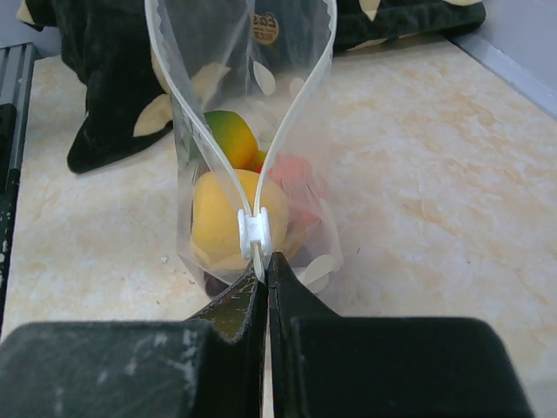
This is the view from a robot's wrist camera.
I'm trying to tell which is farther from the camera, pixel (x=444, y=260) or pixel (x=43, y=128). -> pixel (x=43, y=128)
I'm trying to tell which is farther from the camera, pixel (x=470, y=15) or pixel (x=355, y=284). -> pixel (x=470, y=15)
In this picture, how far from the camera is pixel (x=39, y=99)? I need it in cm. -> roughly 55.2 cm
Depth estimate for pixel (x=470, y=31), please. I need it in cm. -> roughly 57.7 cm
